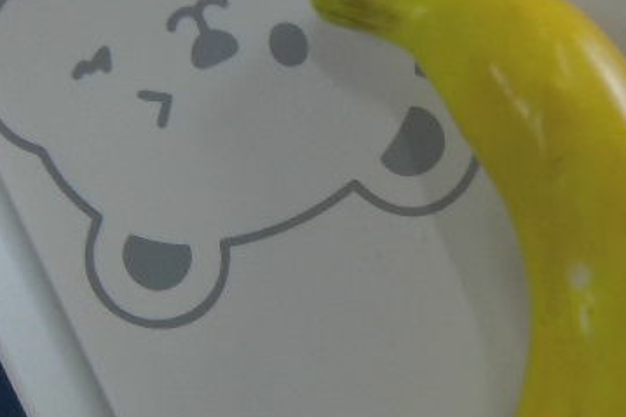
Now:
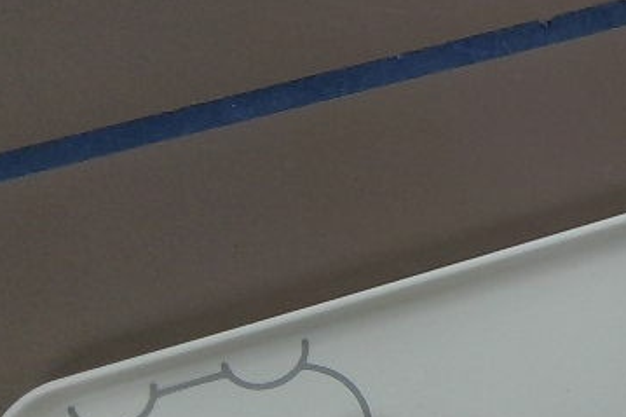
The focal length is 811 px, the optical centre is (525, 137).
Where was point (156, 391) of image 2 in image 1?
out of view
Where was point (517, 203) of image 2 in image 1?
out of view
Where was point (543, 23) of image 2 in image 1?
out of view
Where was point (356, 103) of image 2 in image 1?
out of view
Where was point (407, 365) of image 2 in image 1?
out of view
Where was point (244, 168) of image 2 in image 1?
out of view
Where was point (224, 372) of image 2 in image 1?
out of view
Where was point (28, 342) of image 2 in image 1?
out of view
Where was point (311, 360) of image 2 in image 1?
out of view
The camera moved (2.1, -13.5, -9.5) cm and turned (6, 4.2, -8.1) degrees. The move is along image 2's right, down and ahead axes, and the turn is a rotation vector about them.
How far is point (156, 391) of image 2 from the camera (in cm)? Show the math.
In image 1: out of view, so can't triangulate
Estimated depth ≈ 28.4 cm
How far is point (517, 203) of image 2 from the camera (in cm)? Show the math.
In image 1: out of view, so can't triangulate
Estimated depth ≈ 29.2 cm
